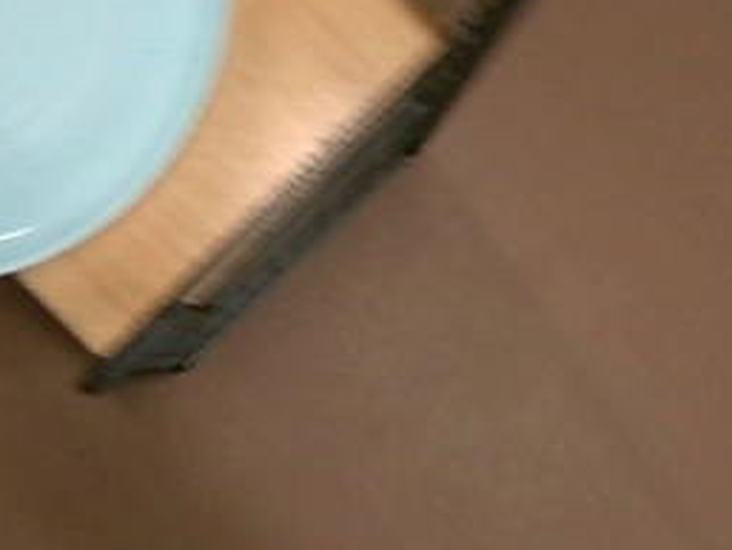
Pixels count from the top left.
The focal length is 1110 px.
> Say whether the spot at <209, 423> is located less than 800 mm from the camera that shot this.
yes
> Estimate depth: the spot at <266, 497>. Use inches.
19.8
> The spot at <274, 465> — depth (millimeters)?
503
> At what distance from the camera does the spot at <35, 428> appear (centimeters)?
49.7
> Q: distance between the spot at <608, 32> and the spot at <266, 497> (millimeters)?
269
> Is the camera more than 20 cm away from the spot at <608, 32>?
yes
